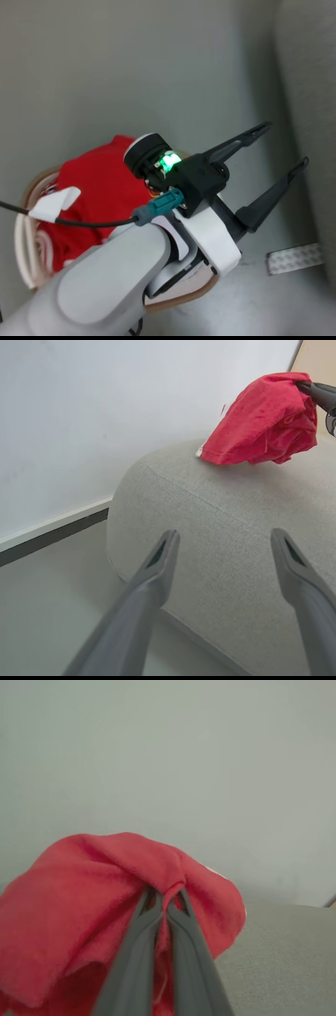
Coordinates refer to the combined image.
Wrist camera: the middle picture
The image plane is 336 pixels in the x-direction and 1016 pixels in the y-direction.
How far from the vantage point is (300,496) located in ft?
1.091

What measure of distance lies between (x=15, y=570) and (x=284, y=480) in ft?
1.923

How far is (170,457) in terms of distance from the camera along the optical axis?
38.8 cm

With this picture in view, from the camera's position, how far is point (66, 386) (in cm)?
47.9

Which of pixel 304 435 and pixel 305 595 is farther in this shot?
pixel 304 435

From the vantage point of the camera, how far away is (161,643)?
0.454m

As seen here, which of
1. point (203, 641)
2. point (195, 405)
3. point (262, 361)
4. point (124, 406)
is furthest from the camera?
point (262, 361)

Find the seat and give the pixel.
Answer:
[270, 526]

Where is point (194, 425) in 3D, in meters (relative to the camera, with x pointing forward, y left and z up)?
(0.859, -0.100, 0.307)

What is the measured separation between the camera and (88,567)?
592 mm

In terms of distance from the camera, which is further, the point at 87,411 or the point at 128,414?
the point at 128,414

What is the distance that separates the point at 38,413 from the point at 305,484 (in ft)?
1.631

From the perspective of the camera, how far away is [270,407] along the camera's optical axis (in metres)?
0.280

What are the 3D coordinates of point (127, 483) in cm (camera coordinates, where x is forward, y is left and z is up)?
(39.4, 6.3, 3.9)

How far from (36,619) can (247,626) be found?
1.298 feet

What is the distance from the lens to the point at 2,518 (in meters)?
0.516

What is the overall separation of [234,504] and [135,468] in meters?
0.177

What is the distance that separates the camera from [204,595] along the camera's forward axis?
327 millimetres
